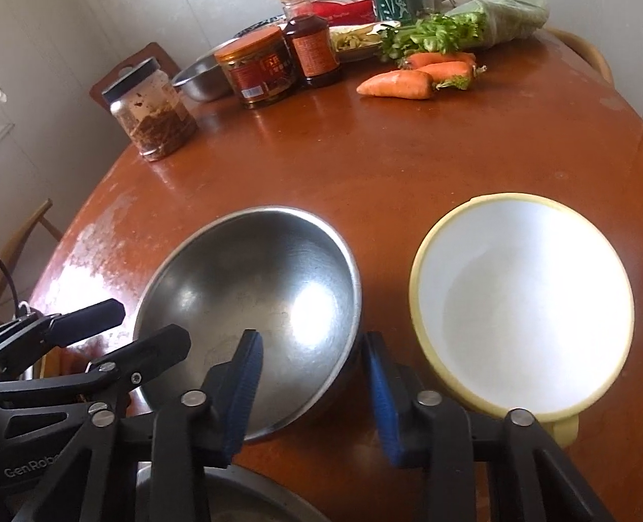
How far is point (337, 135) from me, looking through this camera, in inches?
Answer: That's 11.7 in.
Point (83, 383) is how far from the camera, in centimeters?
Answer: 8.4 cm or so.
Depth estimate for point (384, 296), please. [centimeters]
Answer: About 18.5 cm.
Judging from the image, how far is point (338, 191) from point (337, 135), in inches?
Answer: Straight line: 3.4 in.
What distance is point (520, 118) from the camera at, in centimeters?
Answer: 24.6 cm from the camera.
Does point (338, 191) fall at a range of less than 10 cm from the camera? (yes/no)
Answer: no
